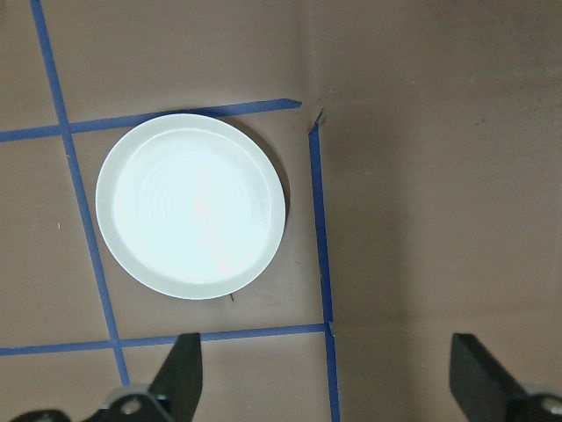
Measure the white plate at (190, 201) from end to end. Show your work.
Real size ~ 18.2 cm
Opposite edges: (96, 206), (284, 206)
Size in pixels = 284 - 96 = 188 px
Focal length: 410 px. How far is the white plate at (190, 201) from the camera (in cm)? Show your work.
Depth = focal length * real size / size in pixels = 410 * 18.2 / 188 = 39.7 cm
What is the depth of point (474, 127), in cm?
37.7
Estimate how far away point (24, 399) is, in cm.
47.6
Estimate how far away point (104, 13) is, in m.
0.36
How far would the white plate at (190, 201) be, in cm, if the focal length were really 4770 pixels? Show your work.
Depth = focal length * real size / size in pixels = 4770 * 18.2 / 188 = 461.8 cm
